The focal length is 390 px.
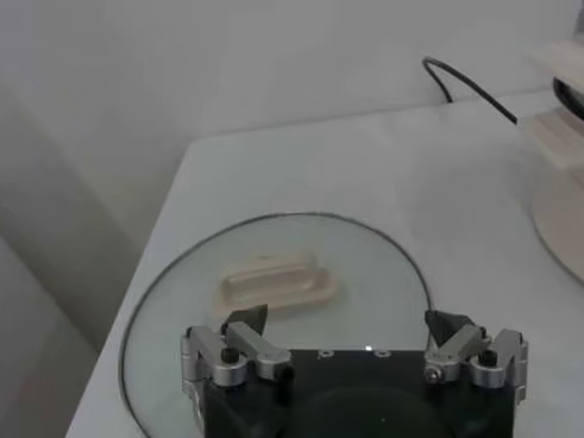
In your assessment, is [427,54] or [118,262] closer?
[427,54]

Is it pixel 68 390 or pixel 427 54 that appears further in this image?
pixel 68 390

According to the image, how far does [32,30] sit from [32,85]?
2.98 inches

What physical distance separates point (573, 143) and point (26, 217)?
80.3cm

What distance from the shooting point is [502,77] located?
617 millimetres

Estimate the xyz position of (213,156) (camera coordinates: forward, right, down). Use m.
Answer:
(0.603, -0.117, -0.094)

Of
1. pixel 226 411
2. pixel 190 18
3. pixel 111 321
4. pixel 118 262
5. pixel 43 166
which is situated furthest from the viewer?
pixel 111 321

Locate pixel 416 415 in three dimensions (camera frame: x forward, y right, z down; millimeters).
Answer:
(128, 42, 66)

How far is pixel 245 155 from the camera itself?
591 mm

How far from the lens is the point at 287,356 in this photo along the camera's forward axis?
160 millimetres

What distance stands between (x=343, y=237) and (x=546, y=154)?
0.668 feet

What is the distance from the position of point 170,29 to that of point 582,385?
2.007ft

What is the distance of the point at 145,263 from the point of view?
1.429 ft

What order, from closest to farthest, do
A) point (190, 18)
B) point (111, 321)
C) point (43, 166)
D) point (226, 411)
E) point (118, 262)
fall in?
point (226, 411) < point (190, 18) < point (43, 166) < point (118, 262) < point (111, 321)

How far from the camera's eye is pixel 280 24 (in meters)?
0.56

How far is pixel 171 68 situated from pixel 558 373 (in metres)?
0.59

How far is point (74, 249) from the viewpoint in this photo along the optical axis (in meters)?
0.76

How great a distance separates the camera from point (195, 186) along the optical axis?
0.54 meters

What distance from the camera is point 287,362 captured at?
0.511ft

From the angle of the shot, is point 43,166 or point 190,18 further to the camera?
point 43,166

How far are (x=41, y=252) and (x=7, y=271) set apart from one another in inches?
7.19

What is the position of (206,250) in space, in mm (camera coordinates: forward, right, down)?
(433, -91, 34)

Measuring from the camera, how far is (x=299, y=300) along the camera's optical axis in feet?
1.07
